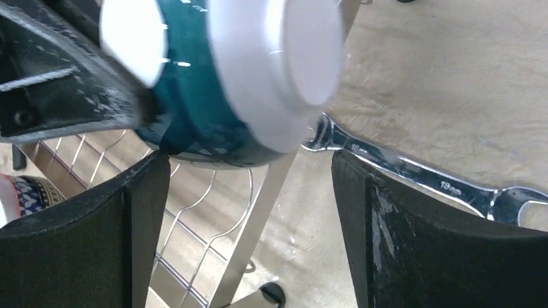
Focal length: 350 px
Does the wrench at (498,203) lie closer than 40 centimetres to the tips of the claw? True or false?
true
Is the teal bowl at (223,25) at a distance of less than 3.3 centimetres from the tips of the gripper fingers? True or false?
false
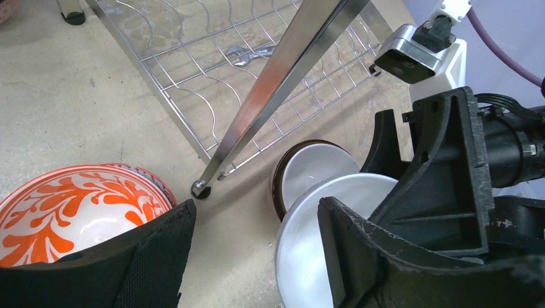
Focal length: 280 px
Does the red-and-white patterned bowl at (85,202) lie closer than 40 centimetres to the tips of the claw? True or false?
true
